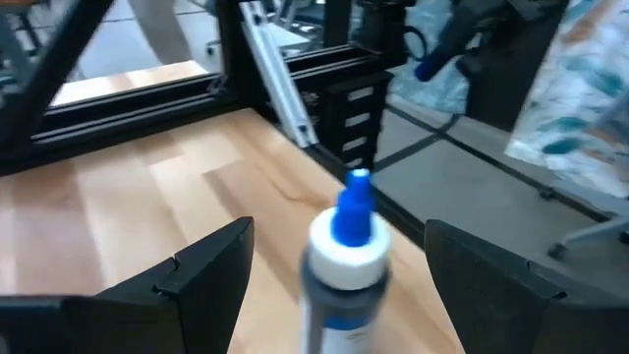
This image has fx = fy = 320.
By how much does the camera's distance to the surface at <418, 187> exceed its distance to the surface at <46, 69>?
140.6 centimetres
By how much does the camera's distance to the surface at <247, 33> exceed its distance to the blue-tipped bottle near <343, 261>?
21.9 centimetres
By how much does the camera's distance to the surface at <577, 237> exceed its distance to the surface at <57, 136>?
106.2 centimetres
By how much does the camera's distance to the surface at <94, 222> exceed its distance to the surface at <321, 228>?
12.0 centimetres
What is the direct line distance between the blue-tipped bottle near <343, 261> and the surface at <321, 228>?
1.4 centimetres
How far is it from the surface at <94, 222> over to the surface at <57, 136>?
11.0 centimetres
